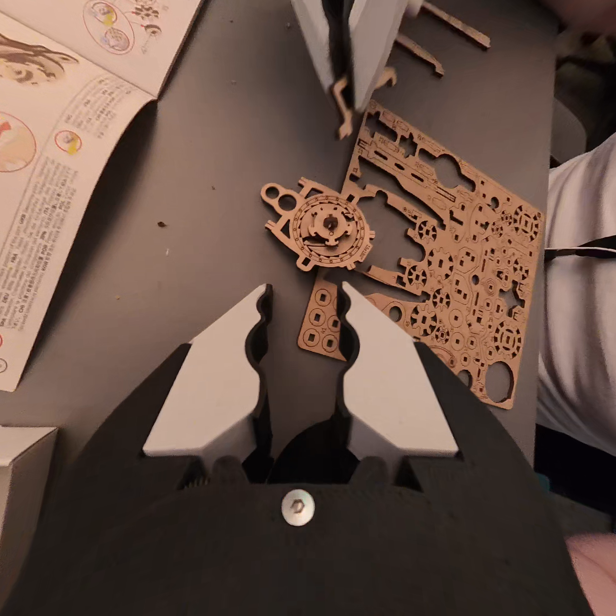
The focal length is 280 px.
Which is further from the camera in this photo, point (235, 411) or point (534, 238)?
point (534, 238)

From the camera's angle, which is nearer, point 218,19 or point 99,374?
point 99,374

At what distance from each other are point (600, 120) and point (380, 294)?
2126mm

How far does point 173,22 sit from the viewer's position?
0.474 feet

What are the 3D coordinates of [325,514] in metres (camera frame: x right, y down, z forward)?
(0.003, 0.036, 0.049)

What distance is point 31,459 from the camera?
102mm

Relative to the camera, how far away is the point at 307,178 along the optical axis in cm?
16.9

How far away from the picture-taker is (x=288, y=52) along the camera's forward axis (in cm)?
16.9

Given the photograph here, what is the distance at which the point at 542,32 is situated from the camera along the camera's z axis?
257 millimetres

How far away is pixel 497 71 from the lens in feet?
0.766

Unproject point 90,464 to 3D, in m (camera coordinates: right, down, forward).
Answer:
(-0.047, 0.034, 0.060)

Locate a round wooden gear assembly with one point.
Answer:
(319, 228)

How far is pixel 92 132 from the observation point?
0.117 m

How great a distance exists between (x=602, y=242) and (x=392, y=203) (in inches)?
7.20

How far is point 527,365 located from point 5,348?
0.321 metres

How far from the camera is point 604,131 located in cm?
139.7

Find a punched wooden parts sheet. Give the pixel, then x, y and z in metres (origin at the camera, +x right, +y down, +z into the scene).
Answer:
(472,272), at (0.122, -0.026, 0.209)

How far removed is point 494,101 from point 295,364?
0.860 feet

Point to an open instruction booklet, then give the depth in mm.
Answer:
(36,137), 110 mm

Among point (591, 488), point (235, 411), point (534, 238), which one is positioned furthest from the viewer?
point (591, 488)
